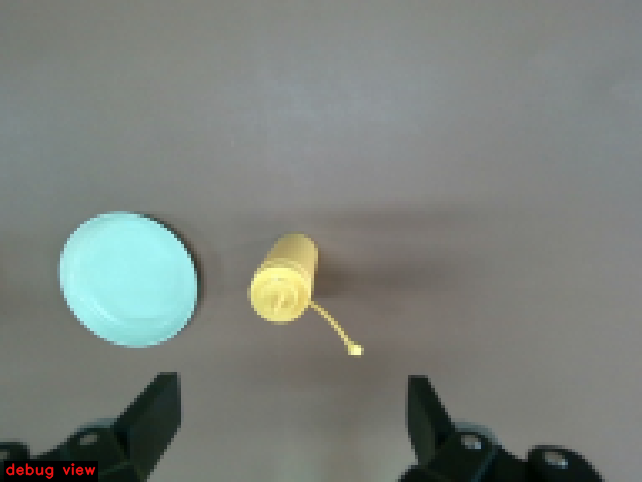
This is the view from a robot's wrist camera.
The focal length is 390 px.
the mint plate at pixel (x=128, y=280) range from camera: 56.6 cm
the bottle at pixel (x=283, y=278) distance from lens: 38.8 cm
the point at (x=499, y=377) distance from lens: 58.7 cm
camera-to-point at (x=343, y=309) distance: 57.1 cm
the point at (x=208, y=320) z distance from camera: 58.3 cm
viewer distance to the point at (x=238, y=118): 51.6 cm
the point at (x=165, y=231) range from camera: 53.7 cm
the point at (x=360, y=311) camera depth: 57.0 cm
